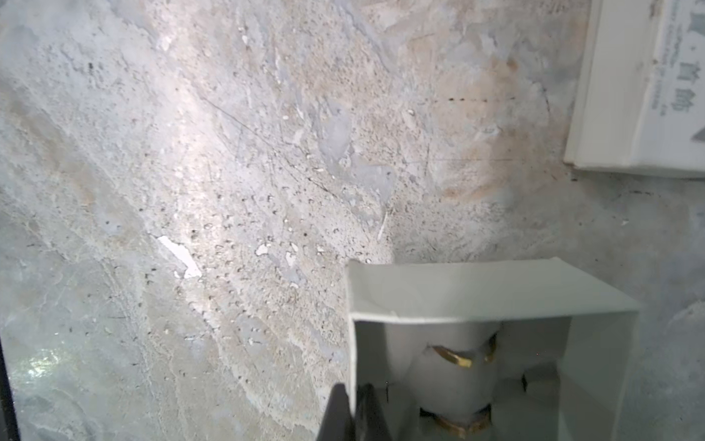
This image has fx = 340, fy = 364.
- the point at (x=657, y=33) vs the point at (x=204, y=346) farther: the point at (x=204, y=346)
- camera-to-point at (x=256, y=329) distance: 16 cm
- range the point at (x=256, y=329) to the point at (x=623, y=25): 18 cm
